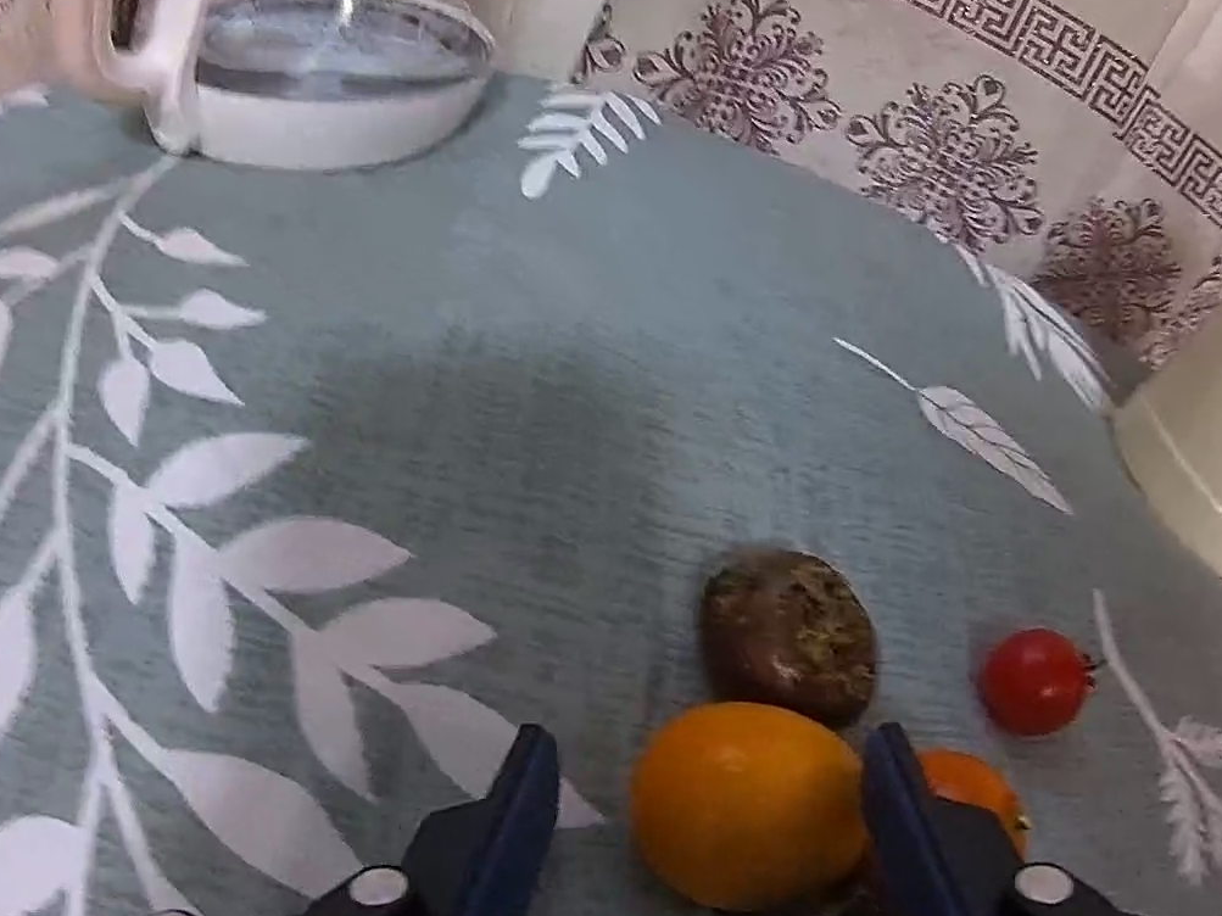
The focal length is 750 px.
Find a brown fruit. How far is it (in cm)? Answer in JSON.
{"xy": [790, 638], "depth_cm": 15.1}
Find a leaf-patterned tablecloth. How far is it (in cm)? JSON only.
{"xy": [227, 441], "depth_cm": 13.9}
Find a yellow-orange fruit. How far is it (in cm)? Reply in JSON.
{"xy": [745, 806], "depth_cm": 10.8}
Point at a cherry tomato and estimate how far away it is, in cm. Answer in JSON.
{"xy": [1037, 681], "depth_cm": 18.0}
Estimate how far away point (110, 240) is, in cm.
15.3
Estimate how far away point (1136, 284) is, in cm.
50.1
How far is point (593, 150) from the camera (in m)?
0.30
